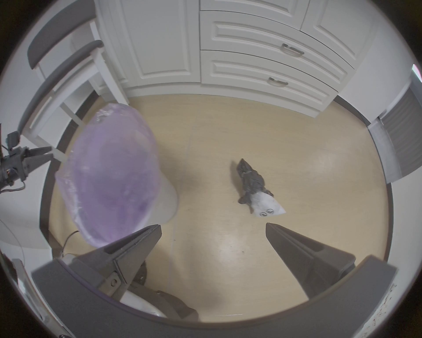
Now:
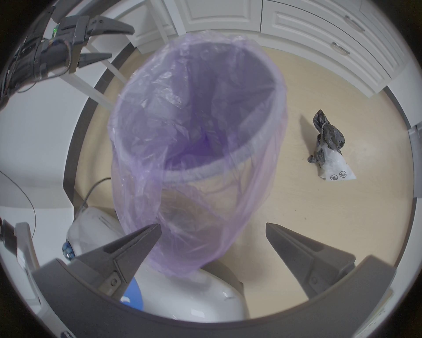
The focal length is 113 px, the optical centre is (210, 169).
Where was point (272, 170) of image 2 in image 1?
[204, 216]
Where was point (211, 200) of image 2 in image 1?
[158, 244]
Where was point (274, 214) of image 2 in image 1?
[212, 252]
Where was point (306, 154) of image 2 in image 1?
[236, 196]
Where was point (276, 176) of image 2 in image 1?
[209, 220]
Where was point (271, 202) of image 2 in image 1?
[207, 243]
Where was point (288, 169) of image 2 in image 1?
[219, 213]
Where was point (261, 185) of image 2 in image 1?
[195, 230]
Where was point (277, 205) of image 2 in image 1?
[213, 244]
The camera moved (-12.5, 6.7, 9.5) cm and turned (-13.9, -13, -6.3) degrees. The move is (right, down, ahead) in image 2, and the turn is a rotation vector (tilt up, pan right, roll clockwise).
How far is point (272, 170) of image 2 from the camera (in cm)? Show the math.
In image 1: (204, 216)
Lens distortion: too large to triangulate
Estimated depth ≈ 30.7 cm
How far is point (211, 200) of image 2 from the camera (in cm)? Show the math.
In image 1: (158, 244)
Lens distortion: too large to triangulate
Estimated depth ≈ 32.6 cm
